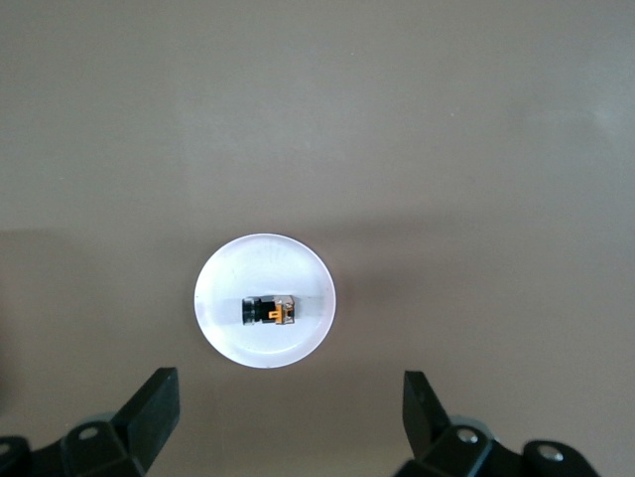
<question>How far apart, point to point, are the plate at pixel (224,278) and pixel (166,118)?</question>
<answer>21.7 cm.</answer>
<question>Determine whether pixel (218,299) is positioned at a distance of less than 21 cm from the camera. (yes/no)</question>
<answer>No.</answer>
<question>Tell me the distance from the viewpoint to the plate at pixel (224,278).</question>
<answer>51.5 cm.</answer>
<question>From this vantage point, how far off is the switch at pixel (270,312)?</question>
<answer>48.9 cm.</answer>
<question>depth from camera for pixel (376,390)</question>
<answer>55.4 cm.</answer>
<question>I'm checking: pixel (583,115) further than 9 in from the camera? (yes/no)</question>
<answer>Yes.</answer>
